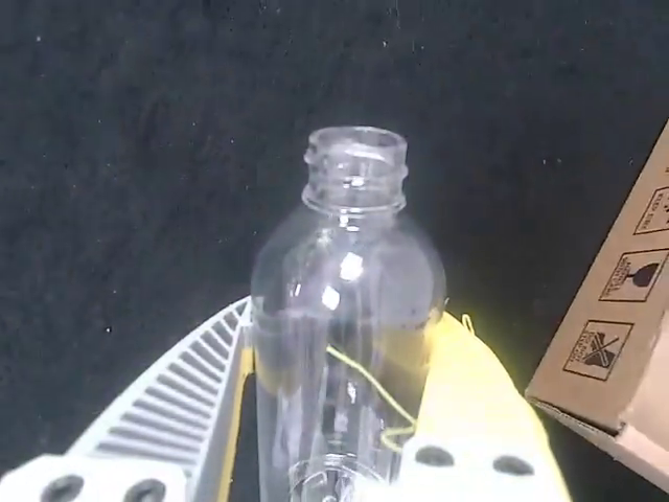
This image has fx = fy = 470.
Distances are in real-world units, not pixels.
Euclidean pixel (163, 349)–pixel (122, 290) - 1.1 inches
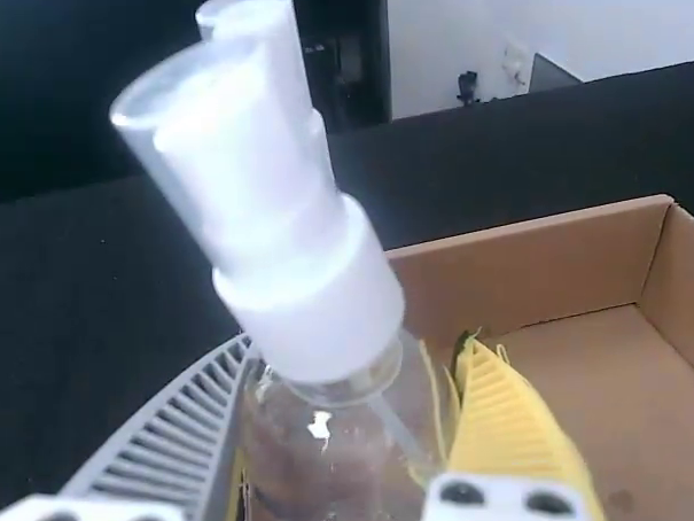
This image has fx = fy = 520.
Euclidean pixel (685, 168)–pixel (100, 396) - 13.7 inches
